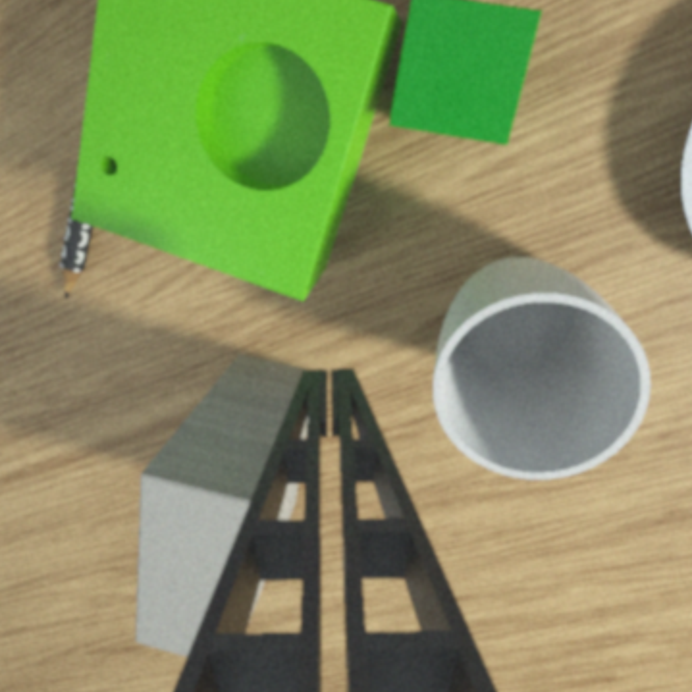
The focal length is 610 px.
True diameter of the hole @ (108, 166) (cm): 0.6 cm
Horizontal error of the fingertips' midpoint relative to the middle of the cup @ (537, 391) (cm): 5.7 cm
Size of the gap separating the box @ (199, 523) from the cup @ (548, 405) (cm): 5.5 cm
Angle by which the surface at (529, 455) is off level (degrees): 89 deg
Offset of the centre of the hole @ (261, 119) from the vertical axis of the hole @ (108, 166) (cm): 5.5 cm
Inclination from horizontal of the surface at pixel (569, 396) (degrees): 84 deg
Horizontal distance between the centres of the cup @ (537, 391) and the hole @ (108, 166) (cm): 15.2 cm
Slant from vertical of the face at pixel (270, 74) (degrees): 90 deg
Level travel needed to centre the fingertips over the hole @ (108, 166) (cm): 9.6 cm
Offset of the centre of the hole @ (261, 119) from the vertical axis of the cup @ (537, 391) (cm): 11.3 cm
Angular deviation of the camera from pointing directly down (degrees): 24 deg
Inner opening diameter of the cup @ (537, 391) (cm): 5.4 cm
